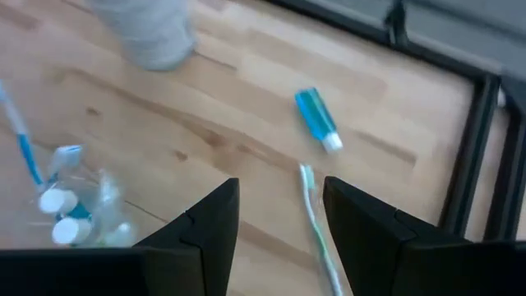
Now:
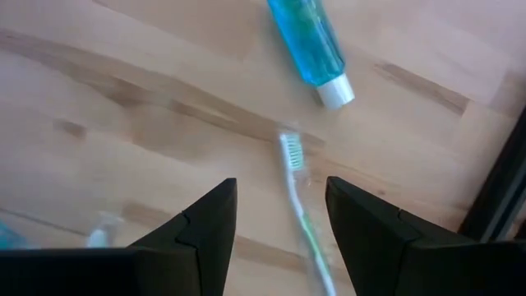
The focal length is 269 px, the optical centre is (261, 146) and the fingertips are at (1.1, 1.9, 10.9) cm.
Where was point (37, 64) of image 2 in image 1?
[170, 120]
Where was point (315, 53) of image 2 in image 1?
[319, 121]
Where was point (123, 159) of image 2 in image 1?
[206, 176]
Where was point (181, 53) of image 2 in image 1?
[247, 121]
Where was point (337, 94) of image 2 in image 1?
[333, 143]
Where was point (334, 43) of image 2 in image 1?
[329, 116]
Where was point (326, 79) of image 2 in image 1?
[326, 135]
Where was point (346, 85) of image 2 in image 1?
[338, 138]
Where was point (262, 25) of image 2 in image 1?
[291, 110]
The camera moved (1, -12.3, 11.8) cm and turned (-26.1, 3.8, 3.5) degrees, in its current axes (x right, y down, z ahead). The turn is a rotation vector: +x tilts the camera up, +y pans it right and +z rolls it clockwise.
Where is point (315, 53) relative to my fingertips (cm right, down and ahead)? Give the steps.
Same point in image 1: (319, 121)
Lens distortion: small
Corrected for the turn = (319, 121) rotated by (26.1, -3.8, -3.5) degrees = (302, -21)
Disparity in y = -21 − 53 = -74 px
Pixels from centre = -21 − 146 = -167 px
Depth = (focal length × move down − pixels from centre × move ahead) ÷ disparity = (269 × (-12.3) − (-167) × 11.8) ÷ (-74) = (-3308.7 − (-1970.6)) ÷ (-74) = -1338.1 ÷ (-74) = 18.1 cm
Right of the camera = (x − centre x) × depth ÷ focal length = (315 − 261) × 18.1 ÷ 269 = 3.6 cm
Down from the camera = (y − centre y) × depth ÷ focal length = (53 − 146) × 18.1 ÷ 269 = -6.3 cm
From the fingertips = (right, down, depth) − fingertips = (3.6, -6.3, 18.1) − (1.1, 1.9, 10.9) = (2.5, -8.2, 7.2) cm
Between the fingers? no
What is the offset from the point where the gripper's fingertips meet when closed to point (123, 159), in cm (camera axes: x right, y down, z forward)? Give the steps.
Same point in image 1: (206, 176)
Lens distortion: small
Corrected for the turn = (206, 176) rotated by (26.1, -3.8, -3.5) degrees = (181, 53)
Disparity in y = 53 − 159 = -106 px
Pixels from centre = 53 − 146 = -93 px
Depth = (focal length × move down − pixels from centre × move ahead) ÷ disparity = (269 × (-12.3) − (-93) × 11.8) ÷ (-106) = (-3308.7 − (-1097.4)) ÷ (-106) = -2211.3 ÷ (-106) = 20.9 cm
Right of the camera = (x − centre x) × depth ÷ focal length = (123 − 261) × 20.9 ÷ 269 = -10.7 cm
Down from the camera = (y − centre y) × depth ÷ focal length = (159 − 146) × 20.9 ÷ 269 = 1.0 cm
From the fingertips = (right, down, depth) − fingertips = (-10.7, 1.0, 20.9) − (1.1, 1.9, 10.9) = (-11.8, -0.9, 10.0) cm
Between the fingers? no
